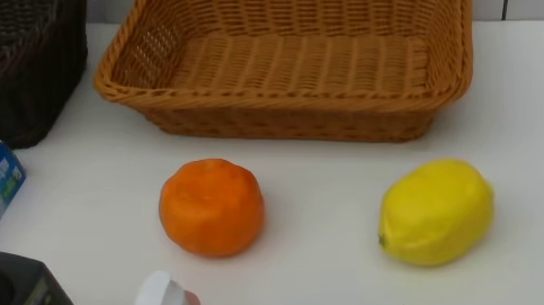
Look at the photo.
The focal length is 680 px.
### How much jaw opening does the lemon require in mm? Answer in JSON.
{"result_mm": 73}

### Is it the lemon or the shallow orange-tan wicker basket that's closer to the camera? Answer in JSON.
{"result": "lemon"}

### Give an estimate of the distance between the lemon at (437, 211) and the shallow orange-tan wicker basket at (310, 53). I need it in mm. Answer in JSON.
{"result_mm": 262}

